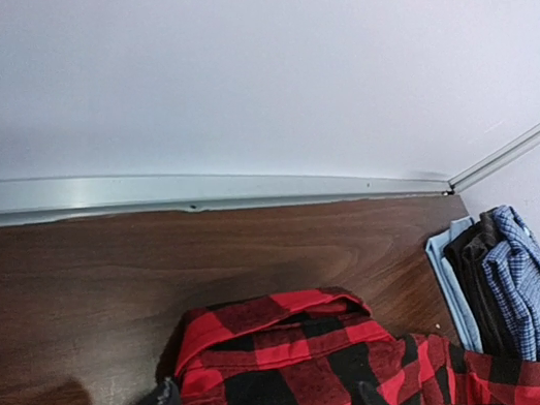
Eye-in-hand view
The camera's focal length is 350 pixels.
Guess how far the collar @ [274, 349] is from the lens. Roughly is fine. 186 mm
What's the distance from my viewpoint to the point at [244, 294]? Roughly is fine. 212 mm
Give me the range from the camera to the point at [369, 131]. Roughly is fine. 304 mm
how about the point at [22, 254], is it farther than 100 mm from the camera yep
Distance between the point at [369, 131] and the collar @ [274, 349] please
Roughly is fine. 209 mm
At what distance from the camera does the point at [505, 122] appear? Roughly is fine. 436 mm
